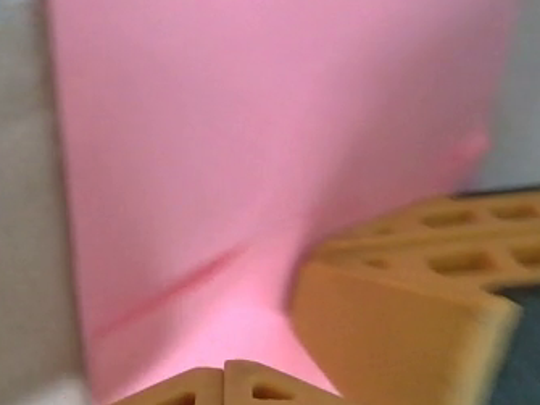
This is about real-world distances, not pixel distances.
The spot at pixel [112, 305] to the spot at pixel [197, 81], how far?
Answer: 3.6 centimeters
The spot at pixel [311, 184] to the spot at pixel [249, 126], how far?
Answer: 2.0 centimeters
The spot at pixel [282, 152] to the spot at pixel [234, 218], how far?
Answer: 1.4 centimeters
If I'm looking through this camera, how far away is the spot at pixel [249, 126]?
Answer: 9.9 centimeters
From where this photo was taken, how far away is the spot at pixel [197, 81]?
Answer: 8.9 centimeters
